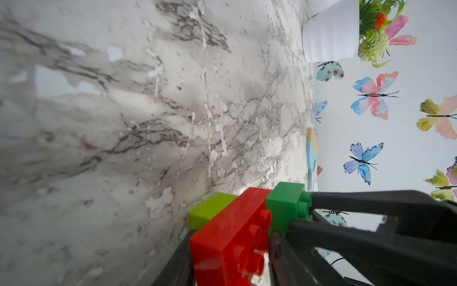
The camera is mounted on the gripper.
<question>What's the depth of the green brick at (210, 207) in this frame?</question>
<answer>3.8 inches.</answer>
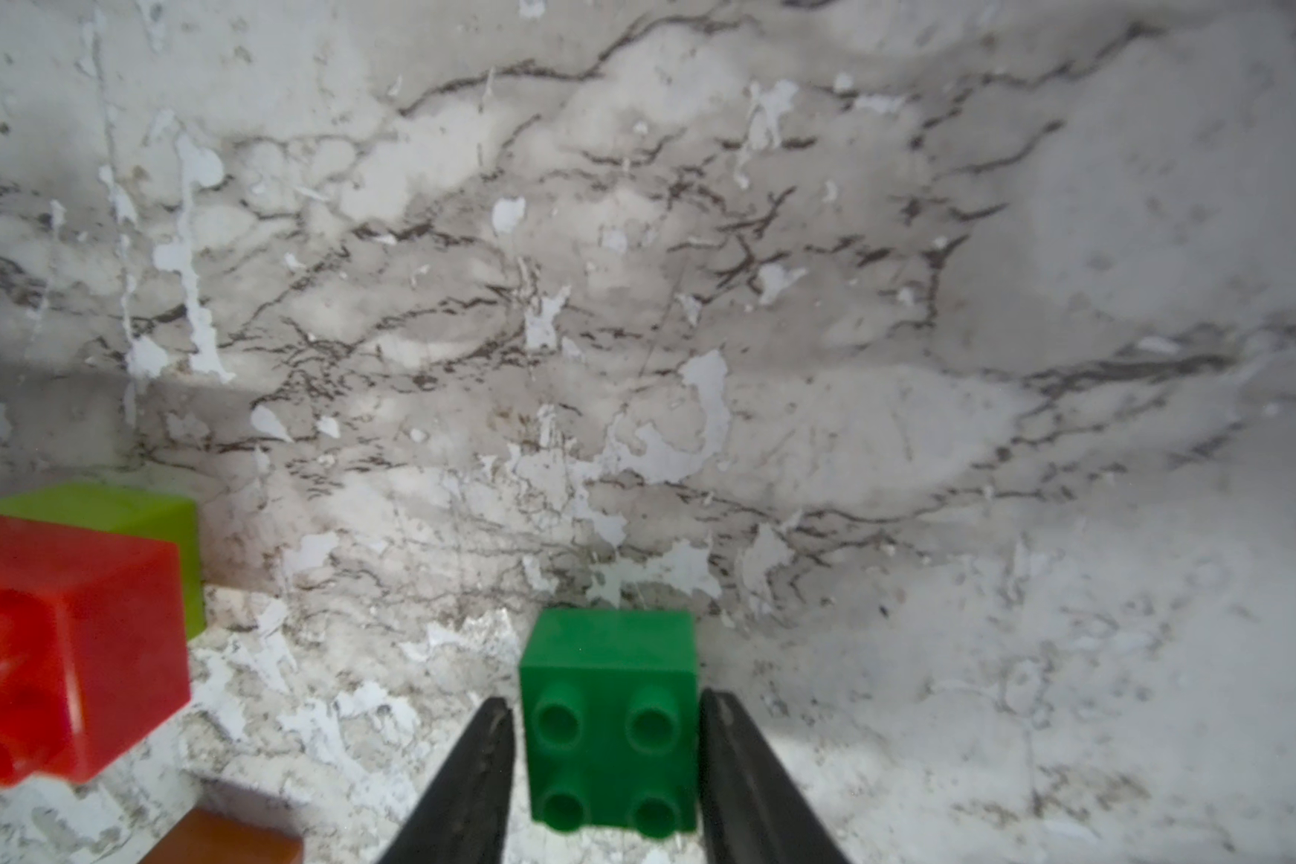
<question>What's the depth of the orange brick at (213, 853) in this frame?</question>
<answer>4.7 inches.</answer>
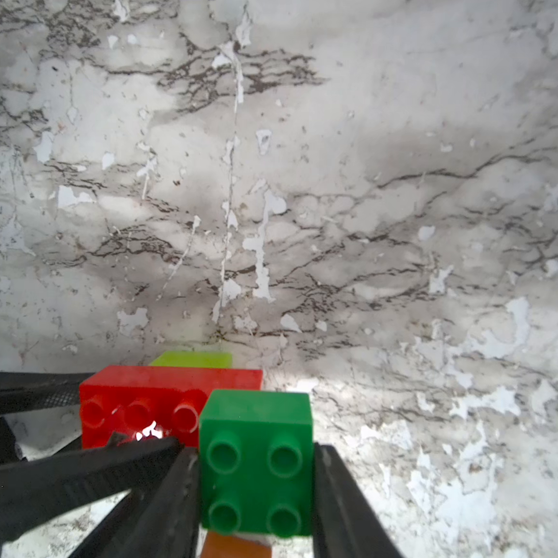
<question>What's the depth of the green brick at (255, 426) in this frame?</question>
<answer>3.3 inches.</answer>
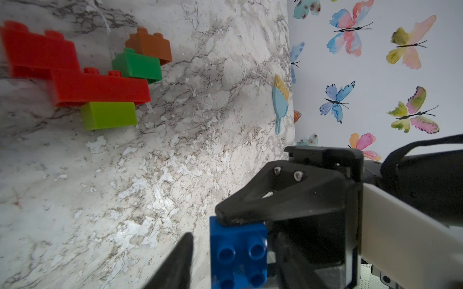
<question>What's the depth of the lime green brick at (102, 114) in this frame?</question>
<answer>5.0 inches.</answer>
